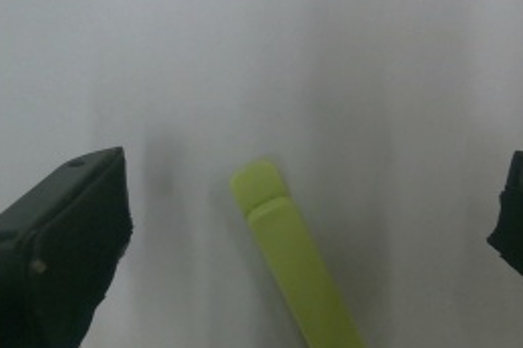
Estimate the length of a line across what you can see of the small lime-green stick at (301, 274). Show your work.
Actual span ≈ 1.3 cm
Endpoints: (279, 286), (324, 263)
Apparent span = sqrt((324 - 279)^2 + (286 - 263)^2) = 51 px
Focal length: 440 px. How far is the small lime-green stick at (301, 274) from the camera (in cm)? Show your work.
Depth = focal length * actual span / apparent span = 440 * 1.3 / 51 = 11.2 cm
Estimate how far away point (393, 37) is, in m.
0.130
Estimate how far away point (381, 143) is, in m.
0.130
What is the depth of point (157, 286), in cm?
12.1
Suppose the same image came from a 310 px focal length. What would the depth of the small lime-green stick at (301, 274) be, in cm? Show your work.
Depth = focal length * actual span / apparent span = 310 * 1.3 / 51 = 7.9 cm
